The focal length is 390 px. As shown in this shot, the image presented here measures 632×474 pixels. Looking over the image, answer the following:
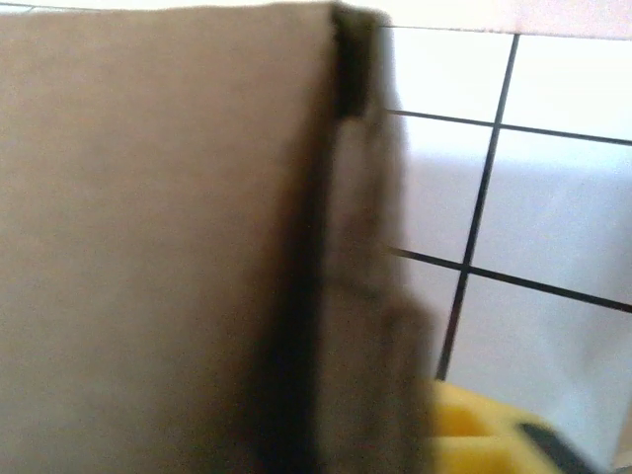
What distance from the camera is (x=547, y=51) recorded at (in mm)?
256

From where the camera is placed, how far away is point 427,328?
0.17 metres

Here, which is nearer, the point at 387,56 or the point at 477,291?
the point at 477,291

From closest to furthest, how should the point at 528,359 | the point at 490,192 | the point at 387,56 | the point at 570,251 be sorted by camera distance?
the point at 528,359 → the point at 570,251 → the point at 490,192 → the point at 387,56

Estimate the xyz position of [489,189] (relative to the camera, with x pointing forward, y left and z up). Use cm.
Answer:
(20.2, -9.0, 2.7)

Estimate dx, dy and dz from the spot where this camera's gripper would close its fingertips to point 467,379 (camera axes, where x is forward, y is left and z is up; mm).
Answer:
(59, -58, -20)

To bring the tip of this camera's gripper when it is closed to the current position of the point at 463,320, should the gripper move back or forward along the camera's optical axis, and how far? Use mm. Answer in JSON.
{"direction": "forward", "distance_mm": 73}

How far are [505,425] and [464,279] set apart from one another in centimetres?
12.0

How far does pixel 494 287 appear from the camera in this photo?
6.75 inches

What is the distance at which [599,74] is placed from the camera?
0.24 m

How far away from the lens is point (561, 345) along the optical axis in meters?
0.15

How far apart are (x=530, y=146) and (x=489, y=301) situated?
10.0 centimetres

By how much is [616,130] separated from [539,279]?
0.356 feet

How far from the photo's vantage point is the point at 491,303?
16.8 centimetres

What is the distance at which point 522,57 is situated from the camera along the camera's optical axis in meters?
0.26

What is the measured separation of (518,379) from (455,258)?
58 millimetres

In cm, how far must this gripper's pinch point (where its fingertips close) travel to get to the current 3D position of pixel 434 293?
9.7

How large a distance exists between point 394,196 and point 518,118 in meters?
0.09

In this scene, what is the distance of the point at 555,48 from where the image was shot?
257mm

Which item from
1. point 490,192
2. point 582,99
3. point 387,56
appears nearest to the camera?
point 490,192

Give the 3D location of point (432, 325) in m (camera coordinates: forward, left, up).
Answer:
(0.167, -0.050, -0.036)

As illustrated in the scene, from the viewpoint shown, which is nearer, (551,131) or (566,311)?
(566,311)

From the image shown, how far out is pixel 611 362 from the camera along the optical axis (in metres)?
0.15

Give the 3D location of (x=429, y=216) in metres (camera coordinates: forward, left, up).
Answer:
(0.198, -0.058, 0.012)

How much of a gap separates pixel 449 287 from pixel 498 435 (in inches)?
4.71

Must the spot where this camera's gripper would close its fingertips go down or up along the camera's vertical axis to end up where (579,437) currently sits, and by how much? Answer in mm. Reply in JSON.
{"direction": "down", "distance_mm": 35}

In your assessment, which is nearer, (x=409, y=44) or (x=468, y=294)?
(x=468, y=294)
